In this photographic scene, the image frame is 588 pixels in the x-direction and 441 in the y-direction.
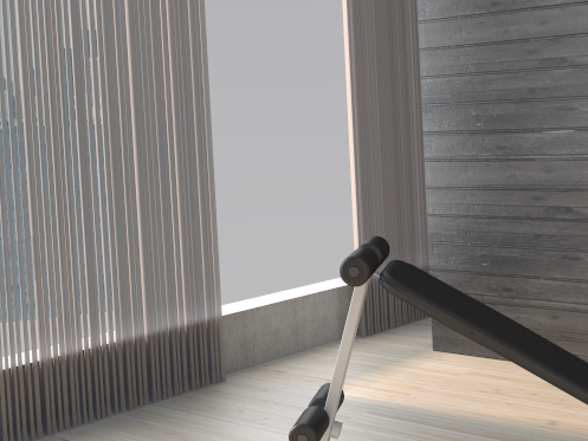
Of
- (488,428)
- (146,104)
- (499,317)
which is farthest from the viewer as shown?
(146,104)

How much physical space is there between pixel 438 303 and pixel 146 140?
5.97 ft

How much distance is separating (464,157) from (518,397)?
44.6 inches

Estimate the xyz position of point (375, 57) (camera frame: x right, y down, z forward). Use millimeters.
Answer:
(413, -824, 5252)

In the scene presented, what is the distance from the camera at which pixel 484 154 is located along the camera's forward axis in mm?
4552

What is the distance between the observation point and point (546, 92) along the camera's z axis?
4.31m

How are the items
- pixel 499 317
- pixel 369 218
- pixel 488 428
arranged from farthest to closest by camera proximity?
pixel 369 218 → pixel 488 428 → pixel 499 317

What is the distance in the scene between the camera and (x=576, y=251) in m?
4.31

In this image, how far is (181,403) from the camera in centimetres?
424

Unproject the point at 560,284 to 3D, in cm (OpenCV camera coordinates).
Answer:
(112, 27, 437)

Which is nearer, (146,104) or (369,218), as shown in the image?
(146,104)

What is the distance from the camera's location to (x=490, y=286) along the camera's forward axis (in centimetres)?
461

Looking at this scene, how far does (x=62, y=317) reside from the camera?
12.9 feet

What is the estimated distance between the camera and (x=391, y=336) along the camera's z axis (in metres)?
5.23

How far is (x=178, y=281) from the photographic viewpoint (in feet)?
14.3

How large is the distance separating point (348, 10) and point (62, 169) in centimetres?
181

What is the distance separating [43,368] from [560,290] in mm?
2098

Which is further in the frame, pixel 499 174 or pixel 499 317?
pixel 499 174

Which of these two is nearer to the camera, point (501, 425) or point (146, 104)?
point (501, 425)

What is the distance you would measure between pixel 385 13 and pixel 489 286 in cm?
155

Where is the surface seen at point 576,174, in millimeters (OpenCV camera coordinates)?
(1161, -189, 4259)

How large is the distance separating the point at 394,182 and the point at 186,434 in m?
2.03

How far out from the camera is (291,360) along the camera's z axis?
4.86 meters
